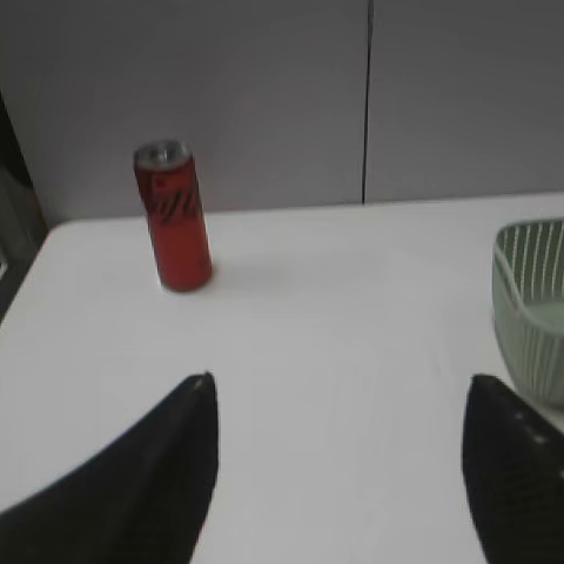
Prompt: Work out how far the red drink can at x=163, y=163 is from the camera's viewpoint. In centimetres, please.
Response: 53.6 cm

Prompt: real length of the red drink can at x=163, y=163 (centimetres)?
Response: 15.1 cm

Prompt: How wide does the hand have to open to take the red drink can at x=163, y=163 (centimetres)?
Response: 5.2 cm

